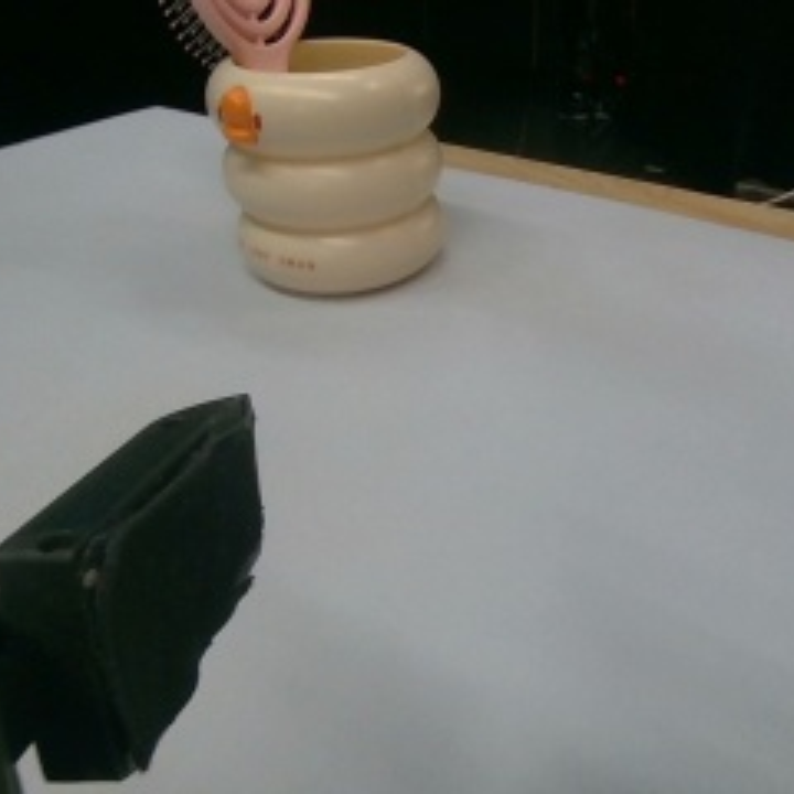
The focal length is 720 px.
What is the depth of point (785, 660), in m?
0.182
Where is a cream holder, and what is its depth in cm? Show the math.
Pixel: (332, 180)
Opposite edges: (224, 169), (439, 164)
Size in pixels = √((439 − 224)² + (169 − 164)²) = 215 px
Real size ≈ 9.5 cm
Depth = focal length × real size ÷ size in pixels = 720 × 9.5 ÷ 215 = 31.8 cm
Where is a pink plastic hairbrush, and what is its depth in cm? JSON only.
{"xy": [269, 34], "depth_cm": 30.8}
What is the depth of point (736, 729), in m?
0.168
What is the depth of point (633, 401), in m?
0.272
